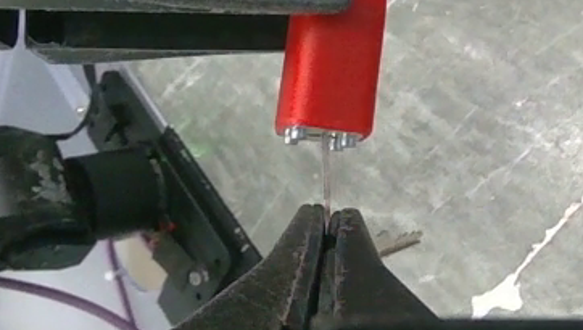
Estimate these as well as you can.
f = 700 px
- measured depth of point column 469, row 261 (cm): 34.6
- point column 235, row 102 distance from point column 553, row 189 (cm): 23.0
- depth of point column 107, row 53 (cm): 17.7
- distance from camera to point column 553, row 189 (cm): 30.5
